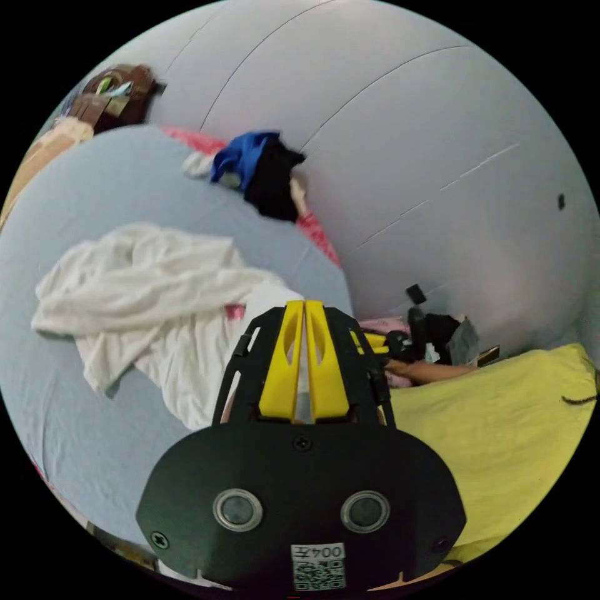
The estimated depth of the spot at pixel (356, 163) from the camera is 71.5 cm.
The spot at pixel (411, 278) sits 113.5 cm from the camera.
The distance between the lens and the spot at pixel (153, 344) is 27.3 cm.
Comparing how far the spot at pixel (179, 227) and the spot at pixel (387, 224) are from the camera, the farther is the spot at pixel (387, 224).
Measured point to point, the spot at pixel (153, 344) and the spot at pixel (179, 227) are 32.3 cm apart.
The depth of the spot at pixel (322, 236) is 89.9 cm.
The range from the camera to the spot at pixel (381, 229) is 95.2 cm.
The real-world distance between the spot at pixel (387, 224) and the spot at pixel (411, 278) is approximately 45.7 cm.
